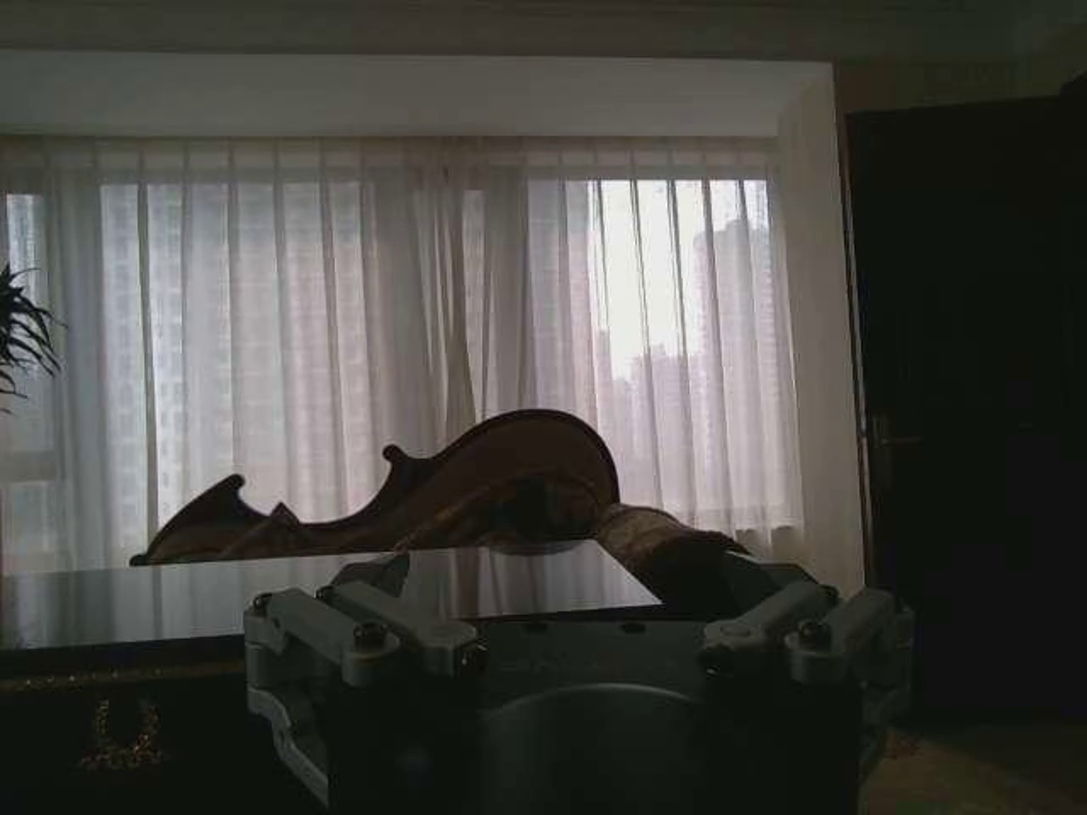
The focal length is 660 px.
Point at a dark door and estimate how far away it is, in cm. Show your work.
Position in the image: (968, 410)
Endpoints: (968, 106), (968, 715)
Span in the image = 715 − 106 = 609 px
Physical span ≈ 193.0 cm
Depth = focal length × physical span ÷ span in the image = 660 × 193.0 ÷ 609 = 209.2 cm
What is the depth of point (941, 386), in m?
2.066
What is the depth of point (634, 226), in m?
3.058
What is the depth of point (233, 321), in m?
2.834
